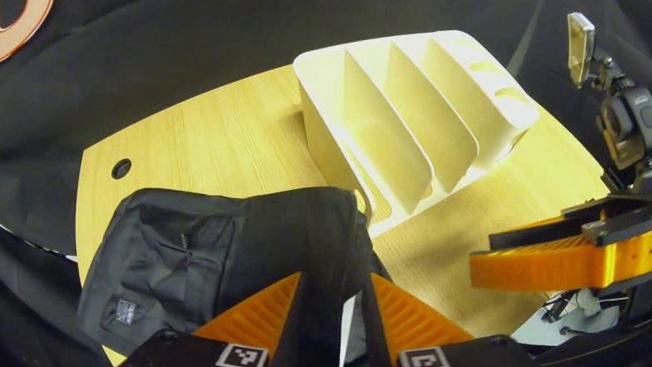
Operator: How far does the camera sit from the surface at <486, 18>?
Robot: ~60.4 centimetres
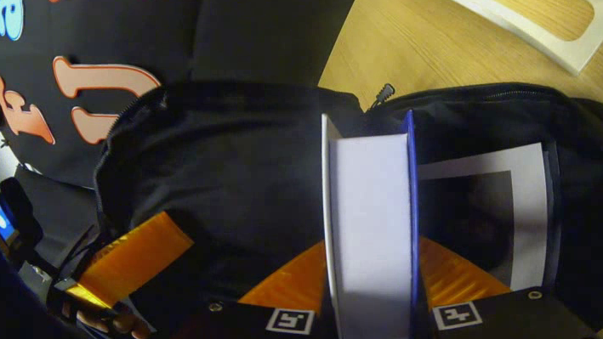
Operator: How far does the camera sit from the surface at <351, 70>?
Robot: ~45.2 centimetres
